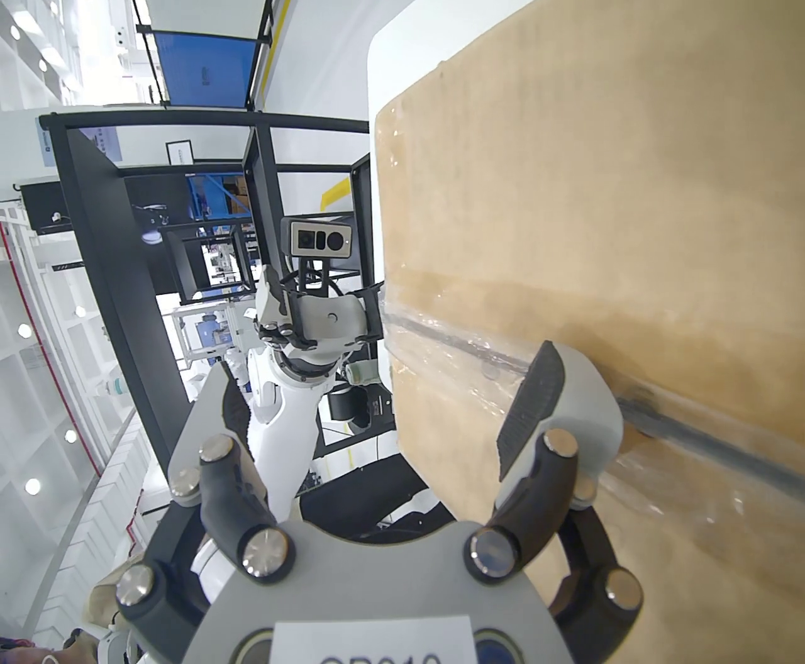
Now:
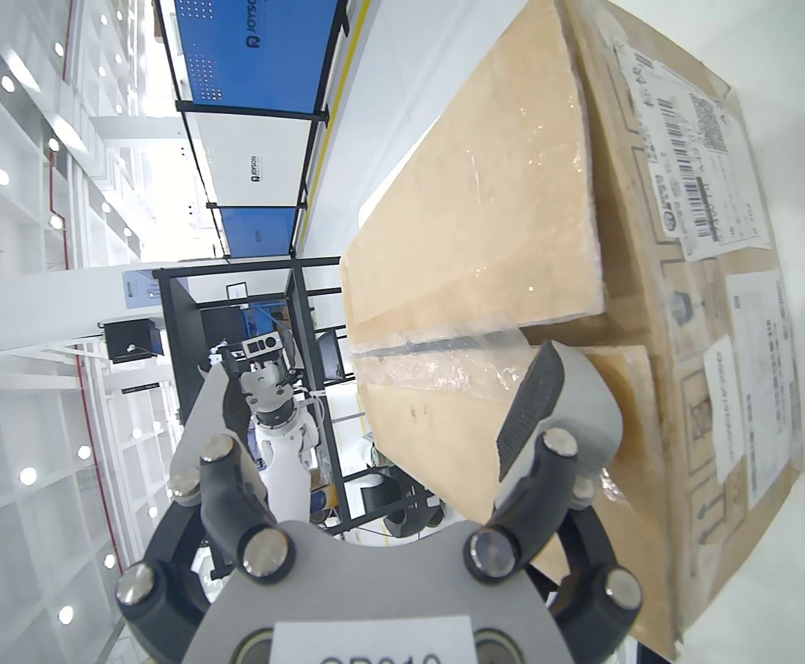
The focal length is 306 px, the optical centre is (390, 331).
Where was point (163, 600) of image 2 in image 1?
on the gripper
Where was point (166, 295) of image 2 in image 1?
[64, 154]
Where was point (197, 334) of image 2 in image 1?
[120, 212]
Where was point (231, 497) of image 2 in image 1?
on the gripper
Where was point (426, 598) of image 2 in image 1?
on the gripper
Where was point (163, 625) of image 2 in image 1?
on the gripper
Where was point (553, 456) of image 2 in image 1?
on the gripper
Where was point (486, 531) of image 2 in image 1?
on the gripper
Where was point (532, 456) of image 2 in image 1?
on the gripper
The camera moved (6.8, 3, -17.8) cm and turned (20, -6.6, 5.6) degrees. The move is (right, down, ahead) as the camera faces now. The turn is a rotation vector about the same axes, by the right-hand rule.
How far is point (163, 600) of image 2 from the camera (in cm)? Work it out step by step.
In image 1: it moves with the camera, so can't triangulate
Estimated depth ≈ 5.6 cm
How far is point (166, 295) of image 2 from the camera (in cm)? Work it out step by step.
In image 1: (64, 154)
Lens distortion: too large to triangulate
Estimated depth ≈ 75.8 cm
